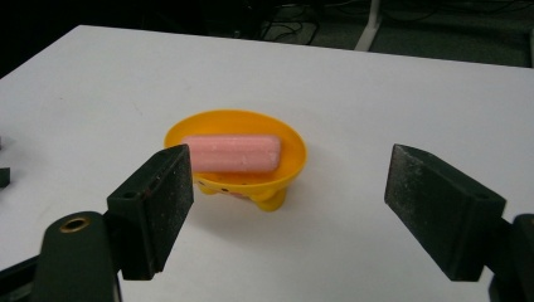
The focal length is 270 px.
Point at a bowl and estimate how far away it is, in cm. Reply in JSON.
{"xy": [296, 161], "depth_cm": 21.5}
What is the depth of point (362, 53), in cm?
36.0
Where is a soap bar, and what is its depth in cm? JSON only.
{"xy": [232, 154], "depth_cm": 19.8}
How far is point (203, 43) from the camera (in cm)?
44.0
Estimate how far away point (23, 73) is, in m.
0.48
